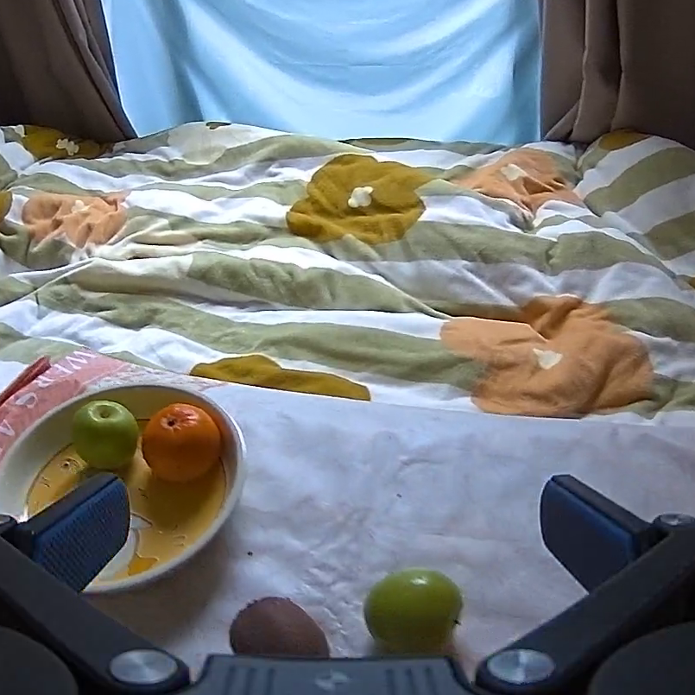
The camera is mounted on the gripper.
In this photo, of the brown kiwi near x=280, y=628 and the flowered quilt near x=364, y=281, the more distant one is the flowered quilt.
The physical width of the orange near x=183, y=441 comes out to 6.3 cm.
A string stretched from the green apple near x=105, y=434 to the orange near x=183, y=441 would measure 6.4 cm.
